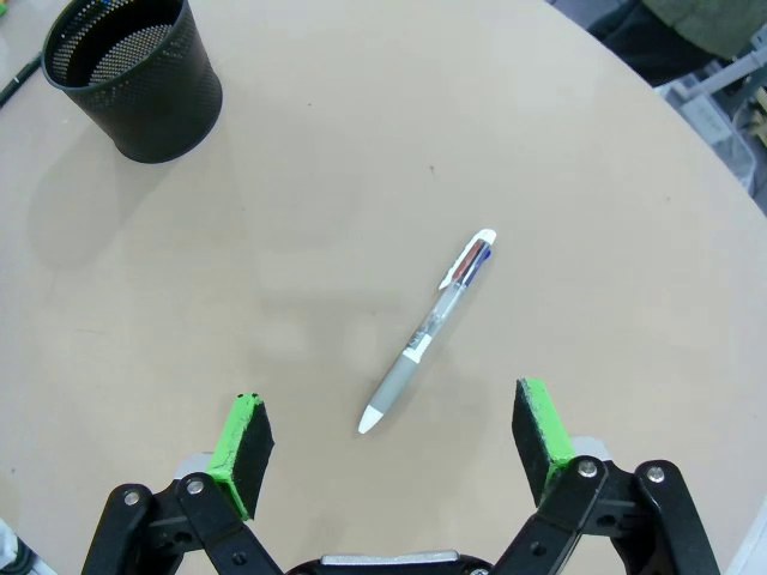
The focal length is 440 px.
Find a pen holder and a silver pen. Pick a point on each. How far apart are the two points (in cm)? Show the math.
Pen holder: at (128, 36), depth ≈ 20.0 cm
Silver pen: at (461, 272), depth ≈ 25.1 cm
Offset across the image ≈ 24.9 cm
Depth offset = 25.1 − 20.0 = 5.1 cm
Total distance = √(offset across the image² + depth offset²) = √(24.9² + 5.1²) = 25.4 cm
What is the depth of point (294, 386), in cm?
23.8
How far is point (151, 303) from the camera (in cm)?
23.1
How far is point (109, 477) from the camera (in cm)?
21.6
